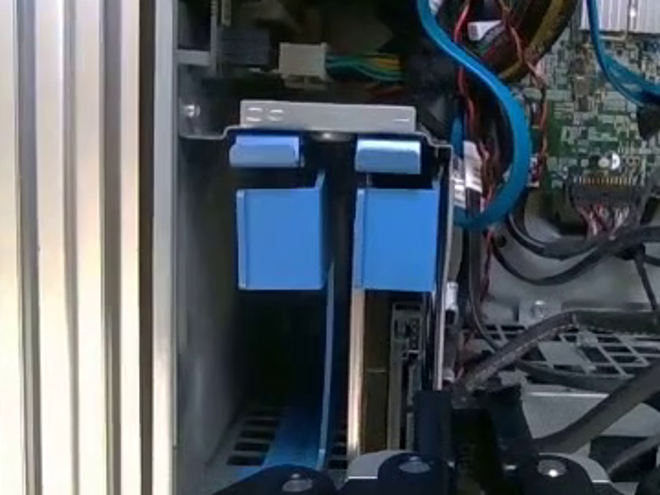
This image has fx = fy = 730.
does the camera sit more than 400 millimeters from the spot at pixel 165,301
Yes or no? No
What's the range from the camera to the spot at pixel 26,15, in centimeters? 33.2 centimeters
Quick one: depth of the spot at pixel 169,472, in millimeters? 189 millimeters
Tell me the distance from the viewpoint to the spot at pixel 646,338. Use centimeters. 29.9 centimeters
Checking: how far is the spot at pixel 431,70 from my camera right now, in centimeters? 25.4 centimeters
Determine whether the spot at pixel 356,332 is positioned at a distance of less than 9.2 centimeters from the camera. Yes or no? No
